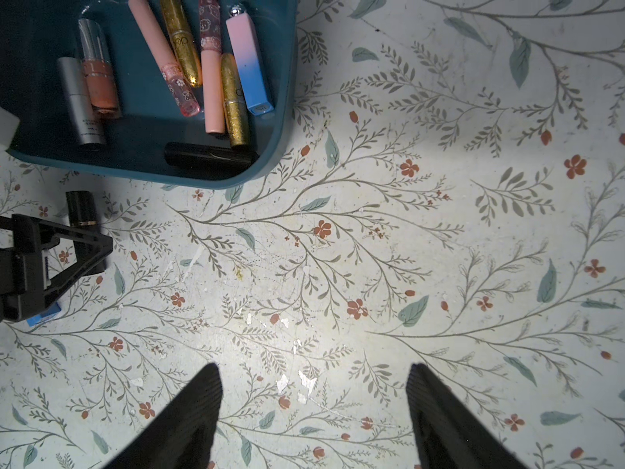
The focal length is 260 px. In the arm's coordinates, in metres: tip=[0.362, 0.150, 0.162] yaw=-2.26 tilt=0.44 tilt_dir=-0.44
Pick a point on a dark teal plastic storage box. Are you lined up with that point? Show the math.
Dark teal plastic storage box: pixel (26, 30)
Going straight down, the gripper lands at: (339, 282)
Gap right in the picture ≈ -0.250 m
Gap up in the picture ≈ 0.195 m
Picture right, in the arm's axes = (cos(yaw), sin(yaw)) = (cos(-2.26), sin(-2.26)) = (-0.636, -0.772)
Picture up, in the arm's axes = (-sin(yaw), cos(yaw)) = (0.772, -0.636)
Move = gap right × picture right + gap up × picture up = -0.250 × (-0.636, -0.772) + 0.195 × (0.772, -0.636) = (0.310, 0.069) m
Target = tip + move = (0.362, 0.150) + (0.310, 0.069) = (0.672, 0.219) m
Length of the move = √(0.310² + 0.069²) = 0.318 m
Lined up (within 0.02 m)? 0.318 ≥ 0.02, so no
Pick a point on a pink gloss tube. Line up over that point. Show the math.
Pink gloss tube: pixel (143, 15)
Going straight down, the gripper lands at: (339, 282)
Gap right in the picture ≈ -0.169 m
Gap up in the picture ≈ 0.219 m
Picture right, in the arm's axes = (cos(yaw), sin(yaw)) = (cos(-2.26), sin(-2.26)) = (-0.636, -0.772)
Picture up, in the arm's axes = (-sin(yaw), cos(yaw)) = (0.772, -0.636)
Move = gap right × picture right + gap up × picture up = -0.169 × (-0.636, -0.772) + 0.219 × (0.772, -0.636) = (0.277, -0.009) m
Target = tip + move = (0.362, 0.150) + (0.277, -0.009) = (0.639, 0.141) m
Length of the move = √(0.277² + (-0.009)²) = 0.277 m
Lined up already (within 0.02 m)? 0.277 ≥ 0.02, so no
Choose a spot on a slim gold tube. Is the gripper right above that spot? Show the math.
Slim gold tube: pixel (234, 104)
Going straight down, the gripper lands at: (339, 282)
Gap right in the picture ≈ -0.088 m
Gap up in the picture ≈ 0.144 m
Picture right, in the arm's axes = (cos(yaw), sin(yaw)) = (cos(-2.26), sin(-2.26)) = (-0.636, -0.772)
Picture up, in the arm's axes = (-sin(yaw), cos(yaw)) = (0.772, -0.636)
Move = gap right × picture right + gap up × picture up = -0.088 × (-0.636, -0.772) + 0.144 × (0.772, -0.636) = (0.167, -0.024) m
Target = tip + move = (0.362, 0.150) + (0.167, -0.024) = (0.529, 0.126) m
Length of the move = √(0.167² + (-0.024)²) = 0.169 m
Lined up (within 0.02 m)? 0.169 ≥ 0.02, so no
